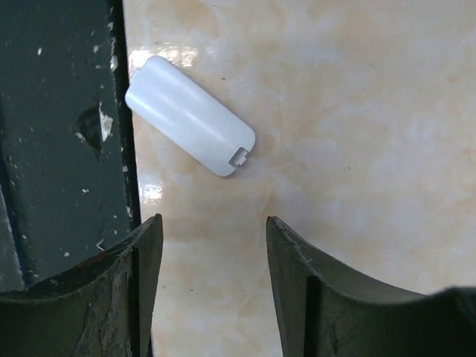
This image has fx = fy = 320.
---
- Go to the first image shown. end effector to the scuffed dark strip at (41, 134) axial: 1.4 in
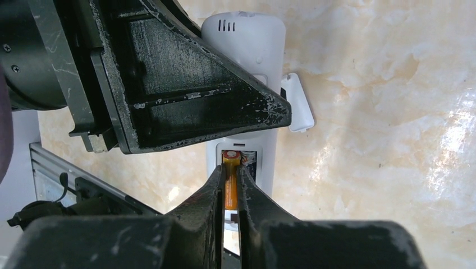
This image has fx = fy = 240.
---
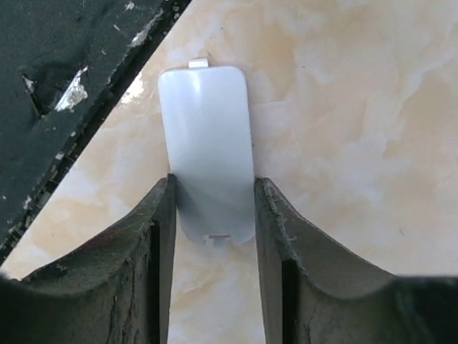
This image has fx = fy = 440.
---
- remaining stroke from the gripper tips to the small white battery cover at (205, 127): 0.4 in
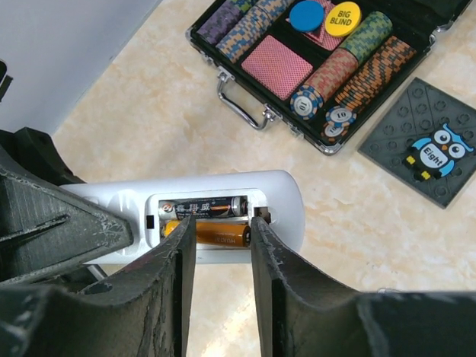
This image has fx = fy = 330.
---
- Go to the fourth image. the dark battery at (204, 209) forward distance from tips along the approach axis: 0.3 in
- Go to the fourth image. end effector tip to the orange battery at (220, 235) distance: 0.3 in
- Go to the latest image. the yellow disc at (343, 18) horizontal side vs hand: Right
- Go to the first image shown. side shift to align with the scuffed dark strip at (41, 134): Left: 3.2 in
